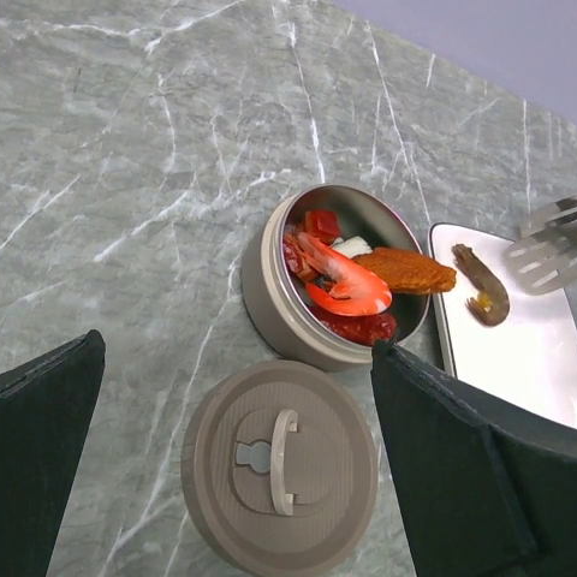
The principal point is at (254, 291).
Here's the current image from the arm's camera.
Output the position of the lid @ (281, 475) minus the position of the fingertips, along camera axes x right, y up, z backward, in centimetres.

(2.0, -7.4, -8.5)

